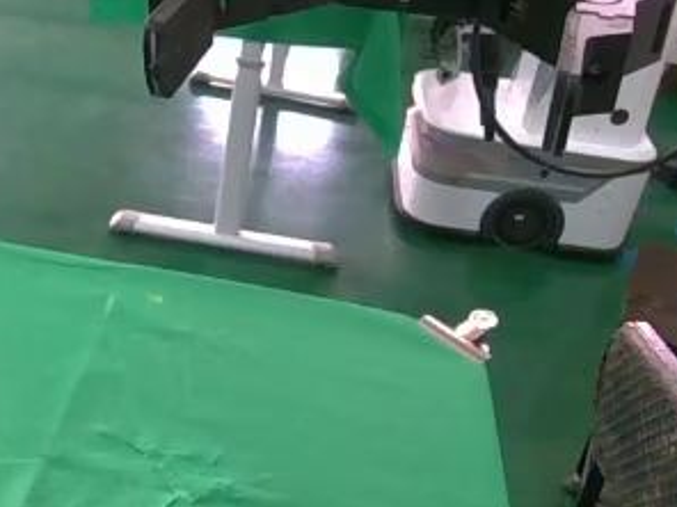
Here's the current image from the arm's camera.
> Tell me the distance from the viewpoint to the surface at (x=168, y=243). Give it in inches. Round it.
~91in.
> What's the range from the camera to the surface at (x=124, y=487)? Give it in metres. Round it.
~0.68m.
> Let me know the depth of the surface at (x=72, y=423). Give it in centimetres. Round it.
~73cm.
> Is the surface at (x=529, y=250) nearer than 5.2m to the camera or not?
Yes.
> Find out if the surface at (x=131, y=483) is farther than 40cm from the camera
Yes.
